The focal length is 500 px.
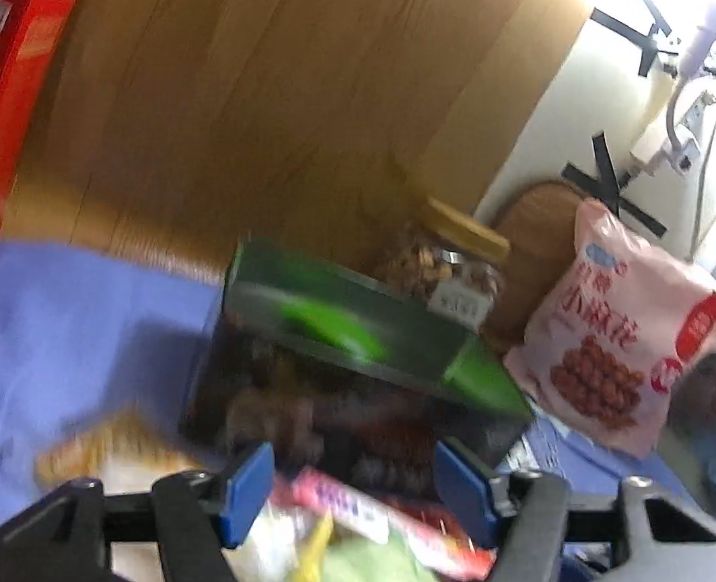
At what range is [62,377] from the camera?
24.3 cm

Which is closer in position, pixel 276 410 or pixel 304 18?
pixel 276 410

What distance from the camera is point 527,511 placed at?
7.9cm

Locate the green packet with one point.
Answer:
[332,323]

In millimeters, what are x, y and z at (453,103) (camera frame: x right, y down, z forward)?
(86, -172, 428)

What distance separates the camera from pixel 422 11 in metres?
0.370

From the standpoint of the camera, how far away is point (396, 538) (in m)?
0.213

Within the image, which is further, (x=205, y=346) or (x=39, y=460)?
(x=205, y=346)

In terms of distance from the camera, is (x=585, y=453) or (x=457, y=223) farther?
(x=585, y=453)

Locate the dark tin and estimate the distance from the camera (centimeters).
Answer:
(349, 410), 26.1 centimeters

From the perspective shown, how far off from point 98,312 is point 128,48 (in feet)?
0.670

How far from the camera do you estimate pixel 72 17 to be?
29.7 cm

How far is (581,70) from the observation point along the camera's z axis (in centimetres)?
44.8

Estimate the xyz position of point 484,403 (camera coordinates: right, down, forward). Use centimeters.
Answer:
(7.4, 6.5, 28.3)

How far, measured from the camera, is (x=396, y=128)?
16.84 inches

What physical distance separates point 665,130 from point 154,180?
526mm

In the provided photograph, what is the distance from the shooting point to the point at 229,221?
434mm

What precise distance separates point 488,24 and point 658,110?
26.0 cm

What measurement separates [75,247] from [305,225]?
0.681ft
